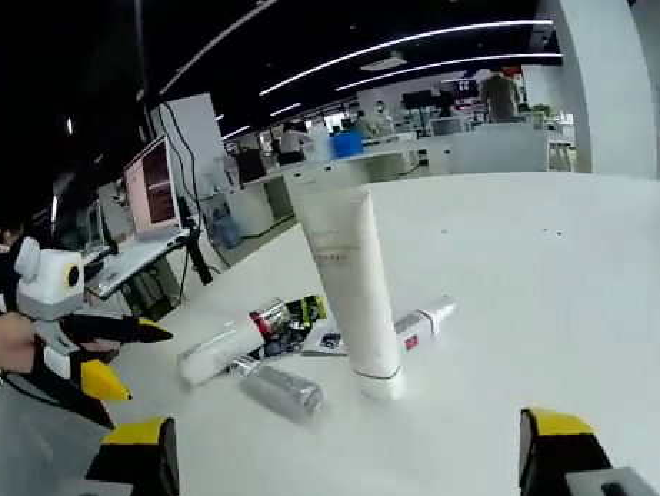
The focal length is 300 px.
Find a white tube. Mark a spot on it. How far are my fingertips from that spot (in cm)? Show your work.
Where the fingertips would meet: pixel (372, 407), depth ≈ 12.8 cm
White tube: pixel (339, 217), depth ≈ 19.2 cm
Ahead = object depth - fingertip depth = 19.2 - 12.8 = 6.4 cm
Right of the fingertips ≈ -1.7 cm
Down from the fingertips ≈ -9.8 cm
Straight-line distance = √(ahead² + right² + down²) = √(6.4² + (-1.7)² + (-9.8)²) = 11.8 cm
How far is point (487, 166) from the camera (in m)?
1.023
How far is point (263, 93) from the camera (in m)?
4.603
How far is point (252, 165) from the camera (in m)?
3.409
